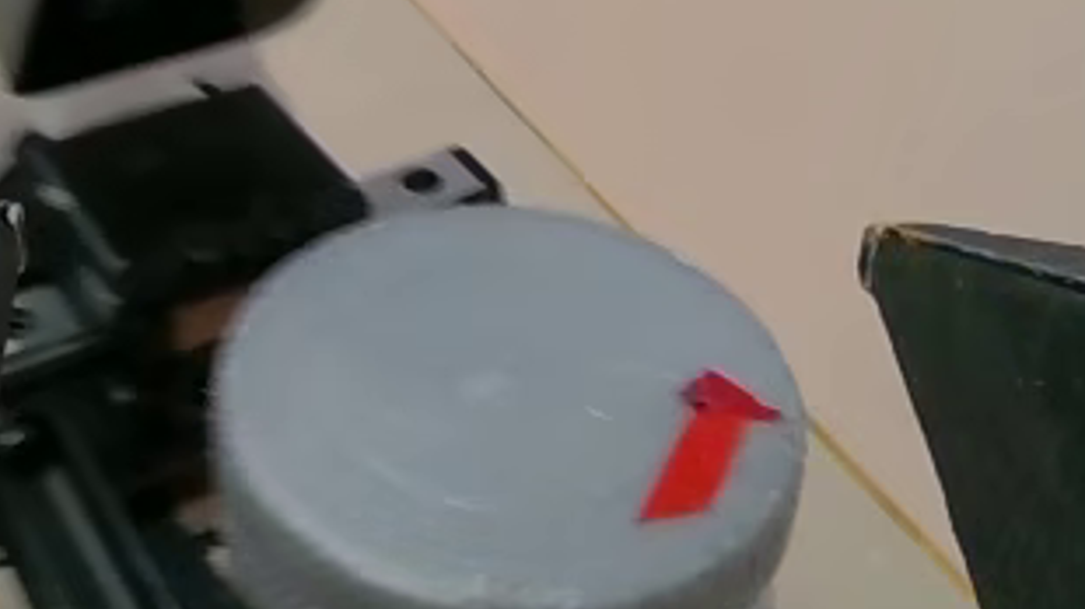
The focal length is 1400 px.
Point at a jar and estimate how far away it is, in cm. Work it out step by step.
Pixel: (512, 439)
Opposite edges: (226, 525), (767, 602)
Size in the image = sqrt((767 - 226)**2 + (602 - 525)**2) = 546 px
Physical size ~ 4.1 cm
Depth = focal length * physical size / size in the image = 1400 * 4.1 / 546 = 10.5 cm
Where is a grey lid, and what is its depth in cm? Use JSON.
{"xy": [449, 390], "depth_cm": 10.9}
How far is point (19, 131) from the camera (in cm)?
18.2
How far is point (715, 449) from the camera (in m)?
0.107
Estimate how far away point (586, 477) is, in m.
0.103
